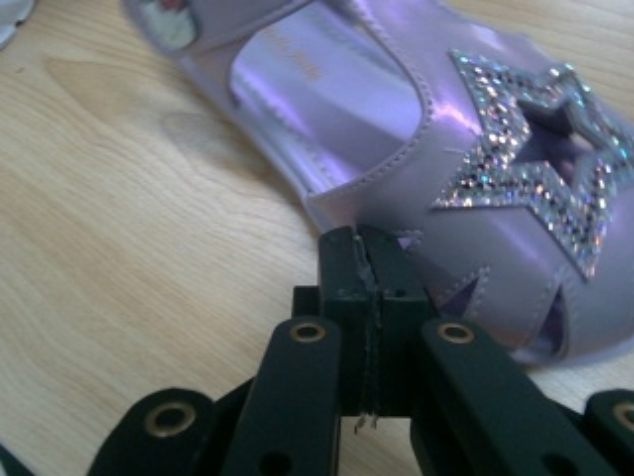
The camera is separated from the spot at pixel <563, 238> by 99 millimeters.
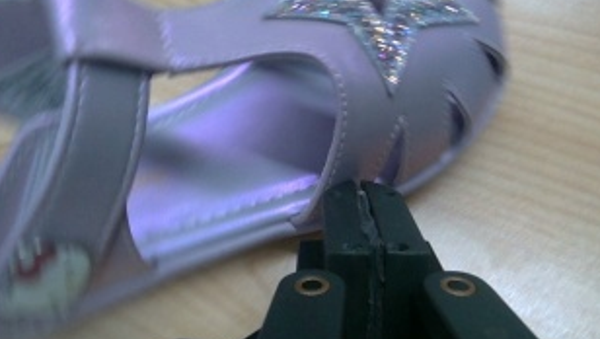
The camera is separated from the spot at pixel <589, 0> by 159 millimeters.
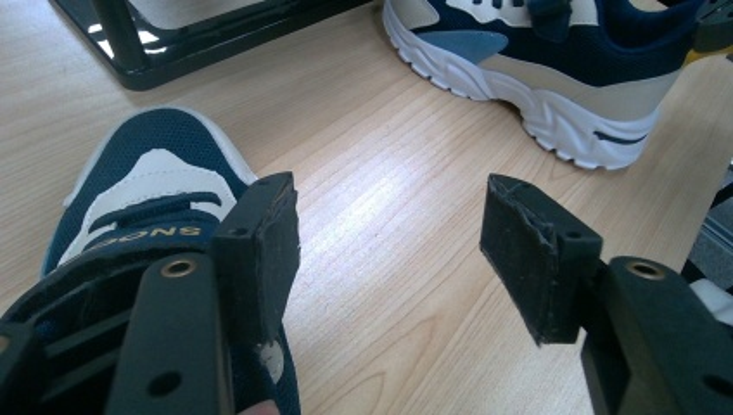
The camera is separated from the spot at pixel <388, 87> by 280 millimeters.
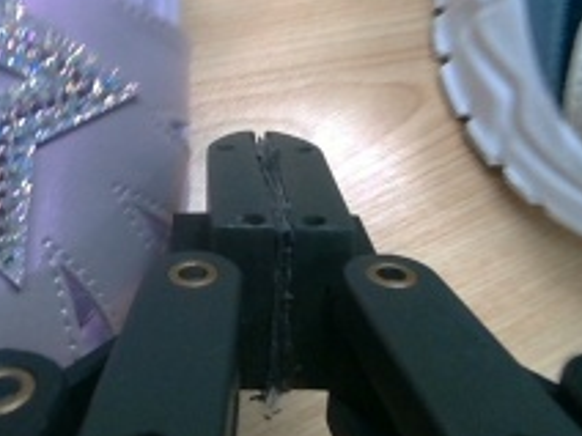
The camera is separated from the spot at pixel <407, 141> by 154 millimeters.
